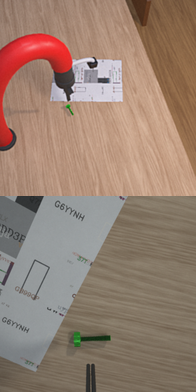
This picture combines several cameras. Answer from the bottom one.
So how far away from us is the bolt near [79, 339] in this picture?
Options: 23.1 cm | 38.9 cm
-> 23.1 cm
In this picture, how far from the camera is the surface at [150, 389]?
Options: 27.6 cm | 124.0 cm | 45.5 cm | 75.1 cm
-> 27.6 cm
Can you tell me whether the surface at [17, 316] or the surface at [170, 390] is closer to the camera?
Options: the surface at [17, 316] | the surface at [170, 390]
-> the surface at [17, 316]
